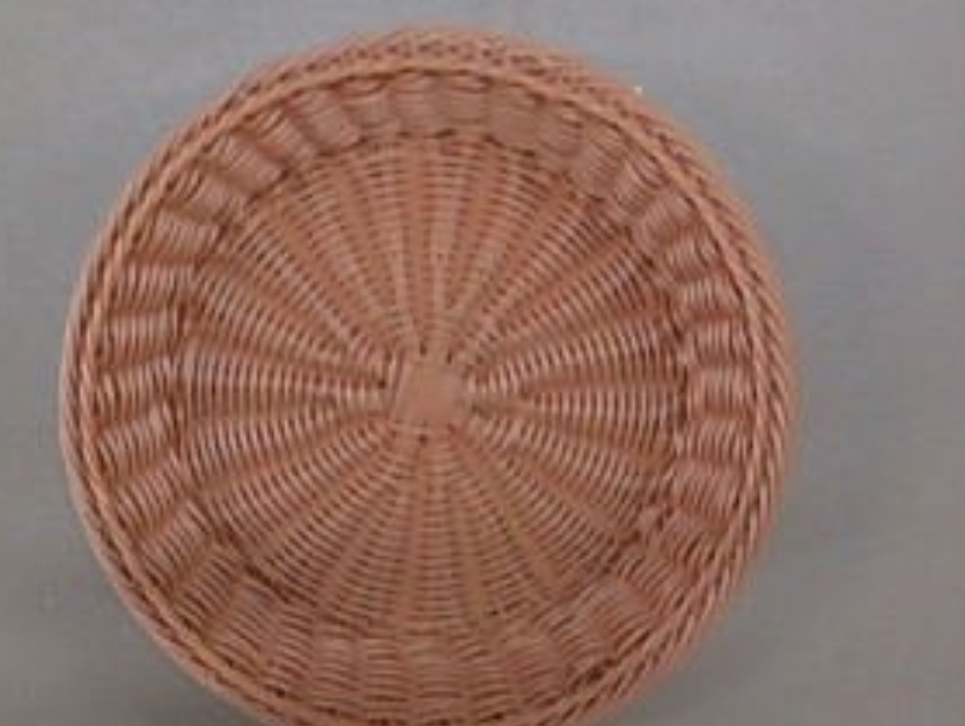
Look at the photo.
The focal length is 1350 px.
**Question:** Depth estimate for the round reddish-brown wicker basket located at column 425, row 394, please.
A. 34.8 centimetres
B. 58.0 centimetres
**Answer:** B. 58.0 centimetres

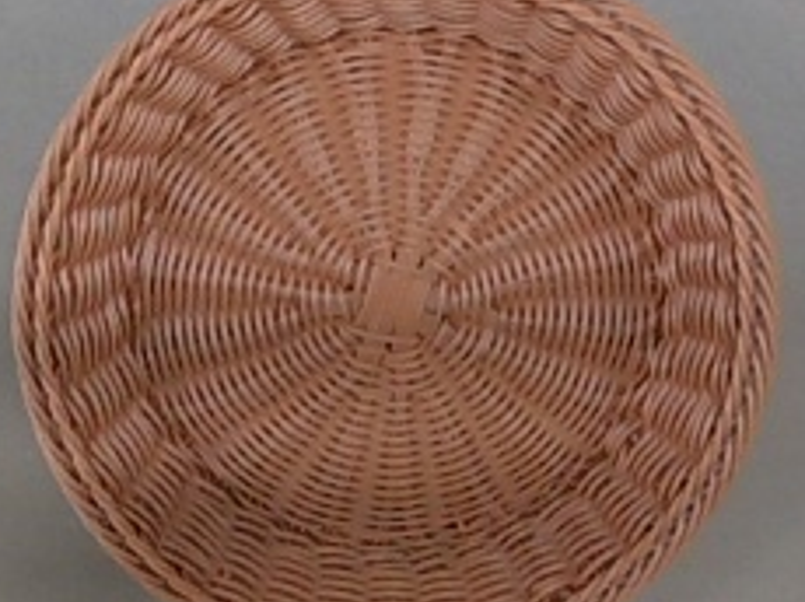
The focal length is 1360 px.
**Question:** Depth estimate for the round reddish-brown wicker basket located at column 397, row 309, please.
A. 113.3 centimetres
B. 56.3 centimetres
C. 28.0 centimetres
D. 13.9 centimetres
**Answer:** B. 56.3 centimetres

